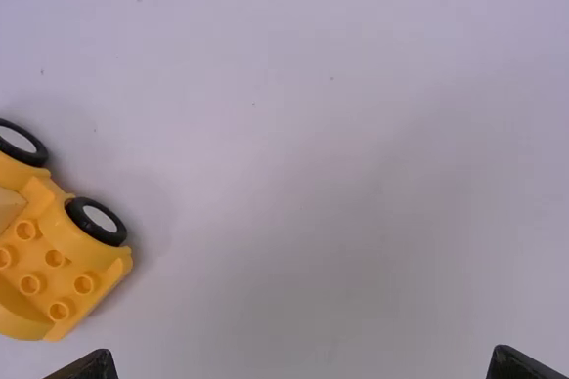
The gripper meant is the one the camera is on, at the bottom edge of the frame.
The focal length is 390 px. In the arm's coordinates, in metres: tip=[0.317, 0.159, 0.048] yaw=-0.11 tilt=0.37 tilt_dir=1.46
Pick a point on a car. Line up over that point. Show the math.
Car: pixel (57, 252)
Going straight down, the gripper lands at: (304, 289)
Offset right in the image ≈ -0.101 m
Offset up in the image ≈ 0.021 m
Image right, in the arm's axes = (cos(yaw), sin(yaw)) = (cos(-0.11), sin(-0.11)) = (0.994, -0.110)
Image up, in the arm's axes = (-sin(yaw), cos(yaw)) = (0.110, 0.994)
Move = offset right × image right + offset up × image up = -0.101 × (0.994, -0.110) + 0.021 × (0.110, 0.994) = (-0.098, 0.032) m
Target = tip + move = (0.317, 0.159) + (-0.098, 0.032) = (0.219, 0.191) m
Length of the move = √((-0.098)² + 0.032²) = 0.103 m
Lined up already (within 0.02 m)? 0.103 ≥ 0.02, so no
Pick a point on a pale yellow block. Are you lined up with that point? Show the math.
Pale yellow block: pixel (4, 203)
Going straight down, the gripper lands at: (304, 289)
Offset right in the image ≈ -0.112 m
Offset up in the image ≈ 0.042 m
Image right, in the arm's axes = (cos(yaw), sin(yaw)) = (cos(-0.11), sin(-0.11)) = (0.994, -0.110)
Image up, in the arm's axes = (-sin(yaw), cos(yaw)) = (0.110, 0.994)
Move = offset right × image right + offset up × image up = -0.112 × (0.994, -0.110) + 0.042 × (0.110, 0.994) = (-0.107, 0.054) m
Target = tip + move = (0.317, 0.159) + (-0.107, 0.054) = (0.210, 0.213) m
Length of the move = √((-0.107)² + 0.054²) = 0.120 m
Lined up (within 0.02 m)? 0.120 ≥ 0.02, so no
